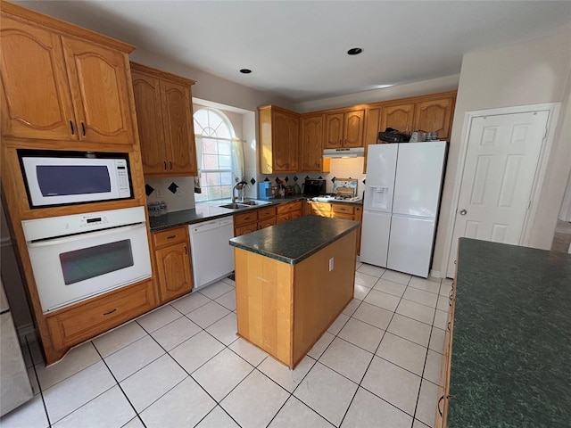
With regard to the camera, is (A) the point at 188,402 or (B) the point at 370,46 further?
(B) the point at 370,46

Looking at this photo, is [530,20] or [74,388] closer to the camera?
[74,388]

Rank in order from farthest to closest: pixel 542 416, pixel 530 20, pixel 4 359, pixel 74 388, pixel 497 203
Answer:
pixel 497 203 → pixel 530 20 → pixel 74 388 → pixel 4 359 → pixel 542 416

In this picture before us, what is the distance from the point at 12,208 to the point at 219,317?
5.63 feet

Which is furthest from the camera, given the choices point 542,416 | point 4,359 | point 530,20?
point 530,20

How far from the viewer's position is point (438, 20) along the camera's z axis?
6.19 feet

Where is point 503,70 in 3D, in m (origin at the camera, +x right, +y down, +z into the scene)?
(2.22, -1.46, 2.35)

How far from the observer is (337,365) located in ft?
5.66

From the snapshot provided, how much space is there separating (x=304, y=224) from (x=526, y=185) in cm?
237

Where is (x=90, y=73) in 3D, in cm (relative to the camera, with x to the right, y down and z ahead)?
(-142, -102, 168)

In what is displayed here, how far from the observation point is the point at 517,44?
225 cm

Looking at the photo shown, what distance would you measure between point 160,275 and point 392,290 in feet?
8.41

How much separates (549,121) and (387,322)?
97.8 inches

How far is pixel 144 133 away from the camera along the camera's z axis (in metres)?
2.28

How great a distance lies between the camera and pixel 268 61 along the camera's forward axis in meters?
2.64

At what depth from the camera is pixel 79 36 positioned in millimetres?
1605

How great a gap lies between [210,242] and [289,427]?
1.86 meters

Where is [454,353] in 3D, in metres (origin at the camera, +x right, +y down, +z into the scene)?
(0.55, 0.46, 0.75)

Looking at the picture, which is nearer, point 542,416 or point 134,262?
point 542,416

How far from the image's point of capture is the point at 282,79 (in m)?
3.23

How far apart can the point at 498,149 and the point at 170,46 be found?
3592 mm

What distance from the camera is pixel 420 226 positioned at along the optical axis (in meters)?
2.91

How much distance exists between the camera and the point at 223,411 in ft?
4.58
